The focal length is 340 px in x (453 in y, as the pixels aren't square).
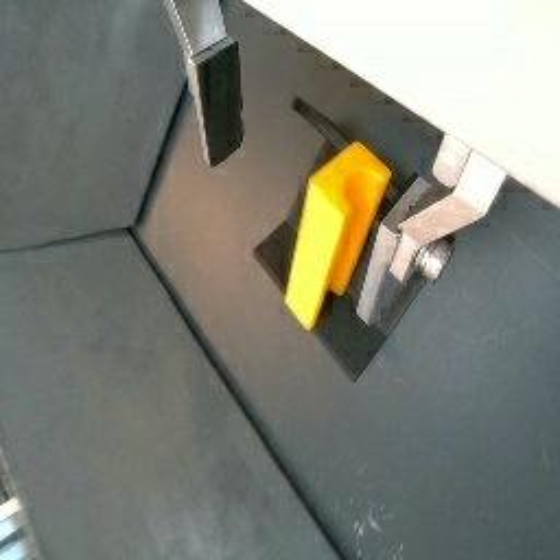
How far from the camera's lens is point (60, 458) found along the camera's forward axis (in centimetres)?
34.1

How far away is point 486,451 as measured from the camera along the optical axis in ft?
0.824

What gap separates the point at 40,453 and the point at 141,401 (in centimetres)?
10.4

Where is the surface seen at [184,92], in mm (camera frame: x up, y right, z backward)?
(156, -98, -377)

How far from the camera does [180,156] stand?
15.24 inches

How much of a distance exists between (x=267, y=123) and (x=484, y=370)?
0.790 ft

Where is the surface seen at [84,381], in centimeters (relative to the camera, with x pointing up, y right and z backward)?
(-8.3, -20.6, -36.9)

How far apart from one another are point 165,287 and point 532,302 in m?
0.359

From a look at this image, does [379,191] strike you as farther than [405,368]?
No

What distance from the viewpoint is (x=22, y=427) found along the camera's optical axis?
352 millimetres

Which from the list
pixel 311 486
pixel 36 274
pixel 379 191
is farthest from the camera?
pixel 36 274

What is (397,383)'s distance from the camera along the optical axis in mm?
282

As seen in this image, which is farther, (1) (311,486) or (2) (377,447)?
(1) (311,486)

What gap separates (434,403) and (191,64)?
0.248 metres

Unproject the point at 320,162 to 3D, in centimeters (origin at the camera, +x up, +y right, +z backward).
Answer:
(7.6, 4.0, -29.5)

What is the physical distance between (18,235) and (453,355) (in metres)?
0.491

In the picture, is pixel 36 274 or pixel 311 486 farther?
pixel 36 274

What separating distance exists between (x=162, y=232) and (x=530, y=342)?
0.366 meters

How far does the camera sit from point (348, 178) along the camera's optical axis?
20.5 centimetres

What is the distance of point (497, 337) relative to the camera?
0.796ft

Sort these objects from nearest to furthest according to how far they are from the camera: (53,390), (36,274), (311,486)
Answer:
(311,486) → (53,390) → (36,274)

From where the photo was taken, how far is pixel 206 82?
142mm

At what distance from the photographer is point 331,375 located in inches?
12.27
